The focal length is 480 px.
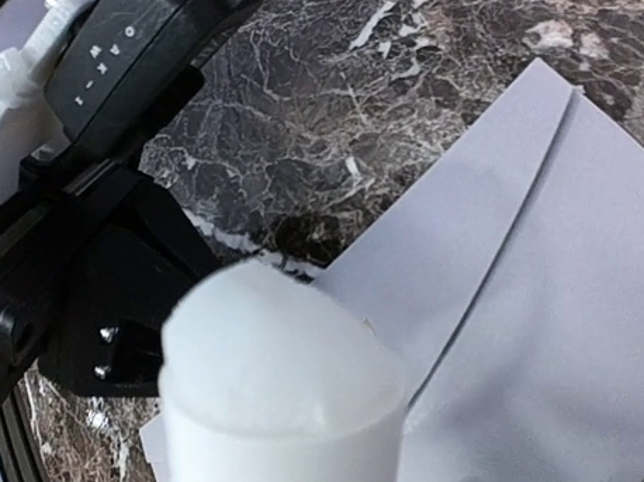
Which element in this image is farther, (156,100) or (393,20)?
(393,20)

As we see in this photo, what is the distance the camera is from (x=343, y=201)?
16.8cm

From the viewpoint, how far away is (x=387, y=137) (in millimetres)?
163

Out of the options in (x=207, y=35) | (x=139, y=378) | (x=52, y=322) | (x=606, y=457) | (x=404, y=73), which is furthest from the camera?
(x=404, y=73)

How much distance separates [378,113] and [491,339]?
8.7 cm

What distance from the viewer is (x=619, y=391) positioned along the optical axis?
10.3 centimetres

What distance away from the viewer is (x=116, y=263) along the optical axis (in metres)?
0.122

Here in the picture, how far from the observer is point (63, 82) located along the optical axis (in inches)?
3.37

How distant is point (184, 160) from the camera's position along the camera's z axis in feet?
0.749

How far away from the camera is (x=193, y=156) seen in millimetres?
225

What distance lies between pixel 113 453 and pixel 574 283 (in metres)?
0.217

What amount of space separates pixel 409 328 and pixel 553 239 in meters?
0.049

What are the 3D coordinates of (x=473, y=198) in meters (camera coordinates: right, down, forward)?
(0.045, -0.012, 0.139)

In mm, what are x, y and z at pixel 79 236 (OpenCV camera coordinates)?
(-63, 0, 115)

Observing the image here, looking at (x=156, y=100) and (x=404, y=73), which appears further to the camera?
(x=404, y=73)

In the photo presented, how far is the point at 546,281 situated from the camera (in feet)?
0.399

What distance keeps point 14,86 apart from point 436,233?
0.120 meters

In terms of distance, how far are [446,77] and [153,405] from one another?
182 mm

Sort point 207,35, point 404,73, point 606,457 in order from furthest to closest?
1. point 404,73
2. point 606,457
3. point 207,35

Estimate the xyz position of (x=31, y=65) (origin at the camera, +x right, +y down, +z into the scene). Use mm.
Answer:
(-59, -36, 82)

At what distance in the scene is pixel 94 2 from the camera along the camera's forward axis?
0.079m

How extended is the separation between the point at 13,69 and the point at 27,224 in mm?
45

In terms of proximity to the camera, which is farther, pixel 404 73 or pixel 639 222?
pixel 404 73
